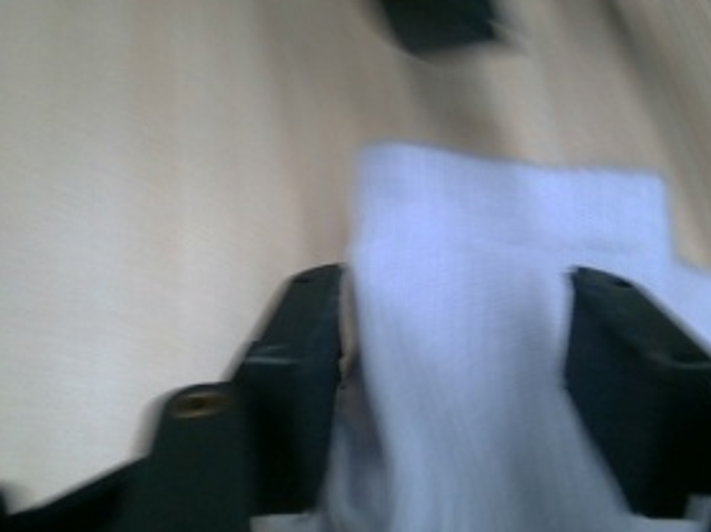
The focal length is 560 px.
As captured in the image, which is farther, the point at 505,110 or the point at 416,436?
the point at 505,110

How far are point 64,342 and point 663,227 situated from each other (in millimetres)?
137

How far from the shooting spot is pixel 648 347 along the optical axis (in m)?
0.067

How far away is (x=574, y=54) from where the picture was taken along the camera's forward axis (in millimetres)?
161

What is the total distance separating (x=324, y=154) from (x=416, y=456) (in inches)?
3.21

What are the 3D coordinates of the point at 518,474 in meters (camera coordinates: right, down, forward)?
(0.028, 0.036, 0.093)

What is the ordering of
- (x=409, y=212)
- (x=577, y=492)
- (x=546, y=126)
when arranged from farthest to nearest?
(x=546, y=126) → (x=409, y=212) → (x=577, y=492)

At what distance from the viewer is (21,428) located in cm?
11.6

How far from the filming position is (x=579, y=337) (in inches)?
3.35

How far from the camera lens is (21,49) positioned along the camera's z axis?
5.93 inches

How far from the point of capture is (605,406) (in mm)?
77

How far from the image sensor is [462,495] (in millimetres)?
91

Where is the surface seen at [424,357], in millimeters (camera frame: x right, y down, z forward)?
(13, 17, 100)

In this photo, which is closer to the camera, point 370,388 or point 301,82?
point 370,388

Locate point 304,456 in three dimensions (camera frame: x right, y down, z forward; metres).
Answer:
(-0.006, 0.024, 0.072)

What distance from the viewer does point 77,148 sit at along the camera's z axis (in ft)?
0.461

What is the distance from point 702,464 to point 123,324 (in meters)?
0.111

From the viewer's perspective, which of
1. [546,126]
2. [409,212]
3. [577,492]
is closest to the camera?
[577,492]

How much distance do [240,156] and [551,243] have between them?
0.258 ft

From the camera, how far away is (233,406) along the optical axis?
65 millimetres

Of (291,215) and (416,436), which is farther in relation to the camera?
(291,215)

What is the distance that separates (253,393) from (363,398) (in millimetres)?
32

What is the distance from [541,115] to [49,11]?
13.7 centimetres
